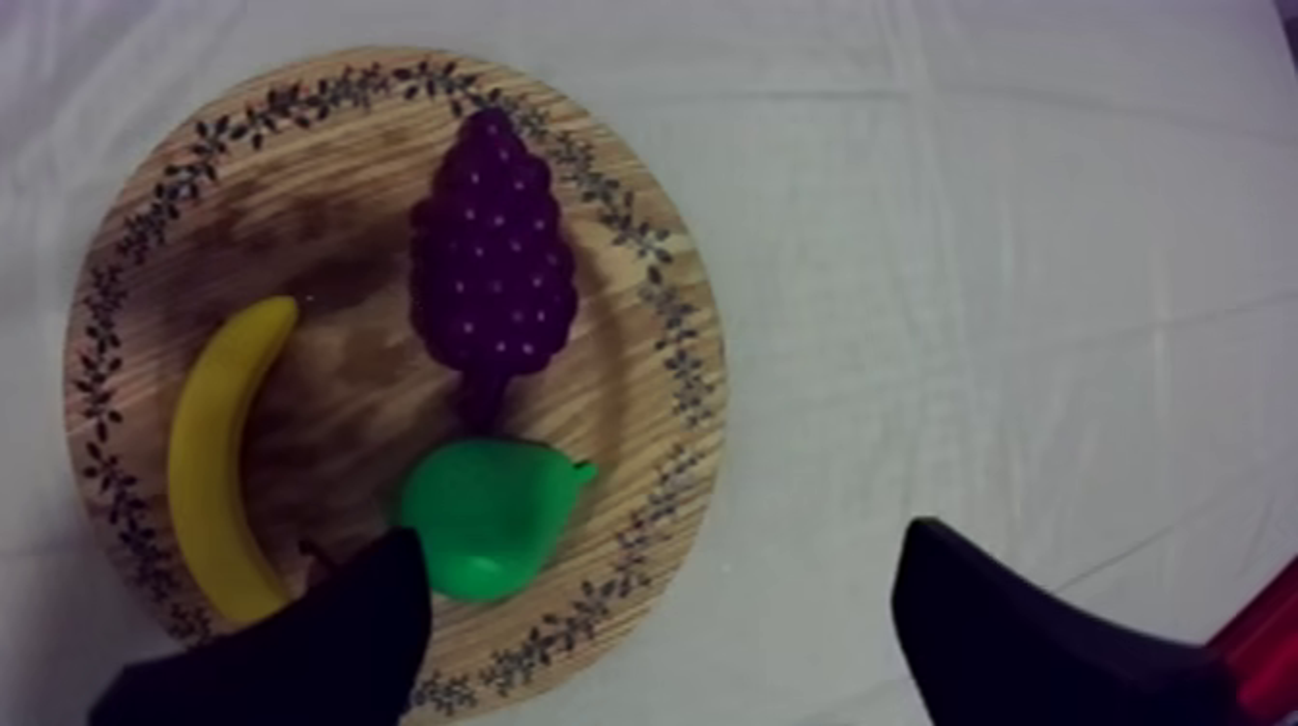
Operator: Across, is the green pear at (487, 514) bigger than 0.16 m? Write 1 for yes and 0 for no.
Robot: 0
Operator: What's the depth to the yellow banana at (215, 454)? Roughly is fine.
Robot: 0.28 m from the camera.
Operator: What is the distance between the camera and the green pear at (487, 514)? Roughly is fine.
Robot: Close to 0.31 m.
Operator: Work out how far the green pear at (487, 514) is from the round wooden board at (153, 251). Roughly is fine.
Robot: Somewhere around 0.20 m.
